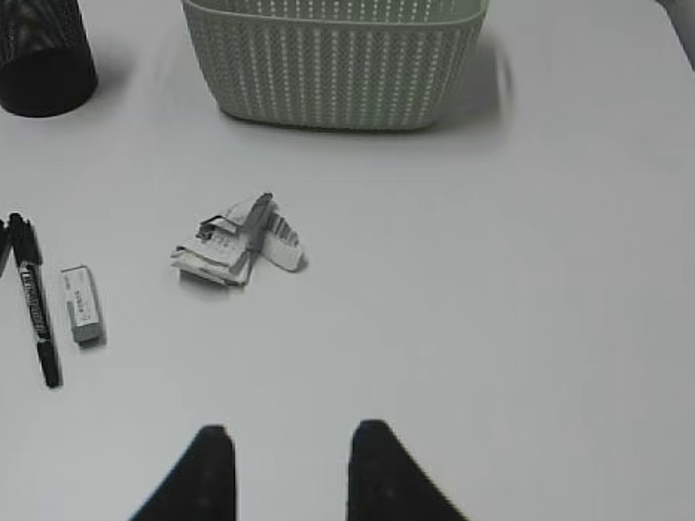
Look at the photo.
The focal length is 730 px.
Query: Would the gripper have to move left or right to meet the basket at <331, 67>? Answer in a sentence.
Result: To reach the basket at <331, 67>, the hand has to go right.
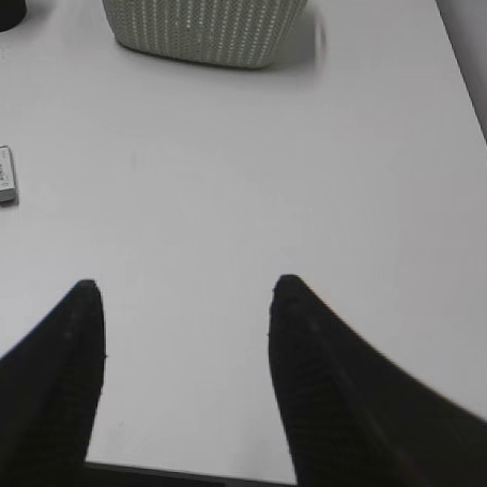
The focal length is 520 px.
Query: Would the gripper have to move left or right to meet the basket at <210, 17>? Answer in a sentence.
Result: To reach the basket at <210, 17>, the hand has to go right.
